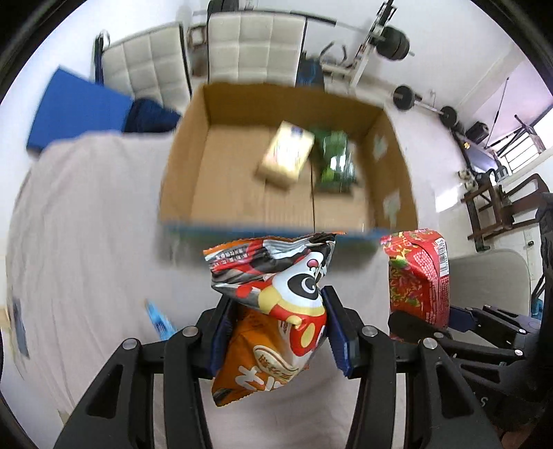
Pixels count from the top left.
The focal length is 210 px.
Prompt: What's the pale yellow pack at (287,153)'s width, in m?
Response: 0.064

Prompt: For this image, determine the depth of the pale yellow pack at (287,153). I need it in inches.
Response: 12.7

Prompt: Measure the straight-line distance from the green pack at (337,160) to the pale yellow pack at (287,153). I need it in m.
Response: 0.084

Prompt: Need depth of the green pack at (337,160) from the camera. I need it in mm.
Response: 329

